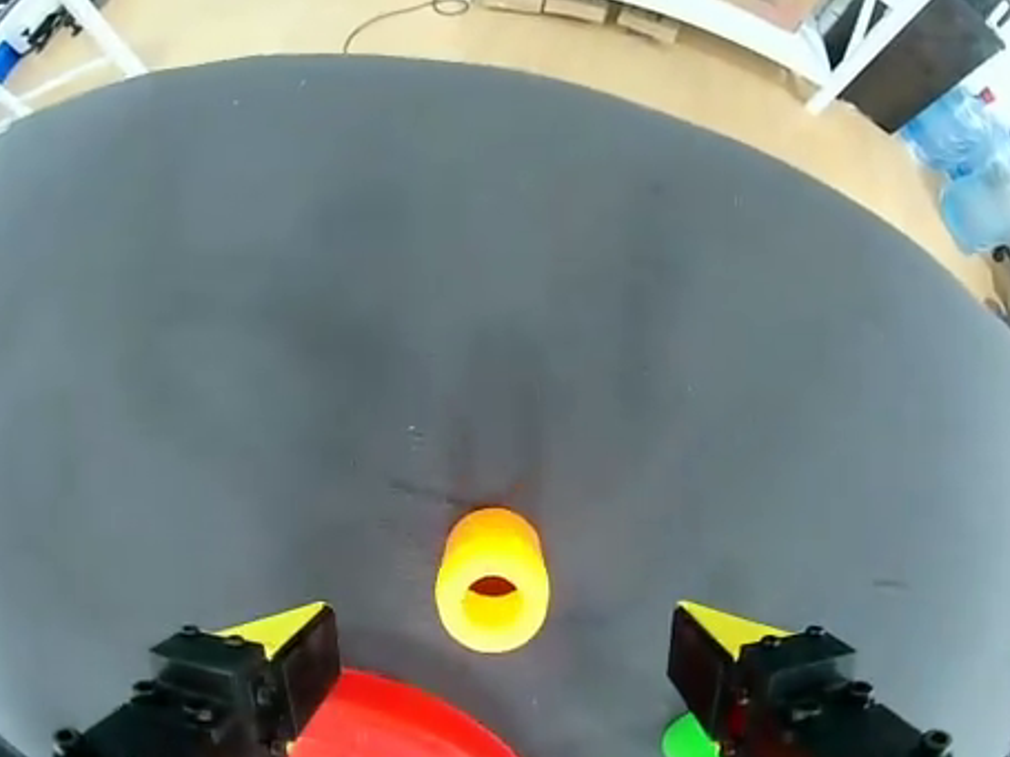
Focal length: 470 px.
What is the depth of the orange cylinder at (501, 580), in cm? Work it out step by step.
True size ≈ 2.6 cm
Edge pixels: (438, 580), (547, 580)
Size in the image = 547 - 438 = 109 px
Depth = focal length · true size / size in the image = 470 · 2.6 / 109 = 11.2 cm
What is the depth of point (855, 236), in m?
0.166
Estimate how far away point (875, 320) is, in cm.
16.5
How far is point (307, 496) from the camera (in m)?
0.153
